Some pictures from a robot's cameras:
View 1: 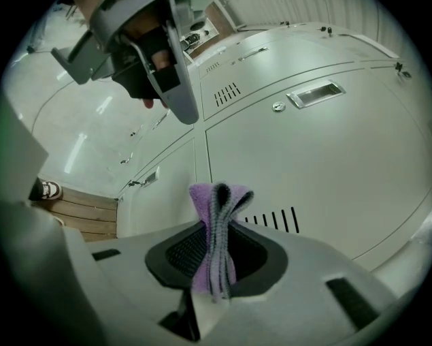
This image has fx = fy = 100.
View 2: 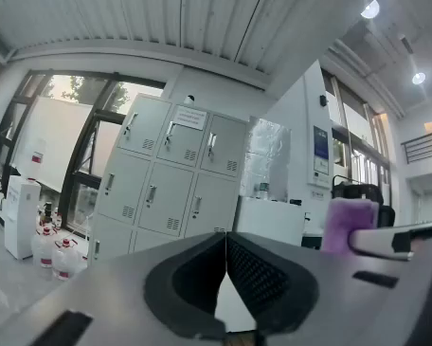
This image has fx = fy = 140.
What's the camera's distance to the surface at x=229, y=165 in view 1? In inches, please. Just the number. 6.1
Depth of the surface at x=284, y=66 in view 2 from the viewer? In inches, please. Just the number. 46.2
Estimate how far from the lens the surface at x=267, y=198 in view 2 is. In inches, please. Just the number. 38.7
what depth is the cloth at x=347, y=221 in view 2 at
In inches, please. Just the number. 5.2
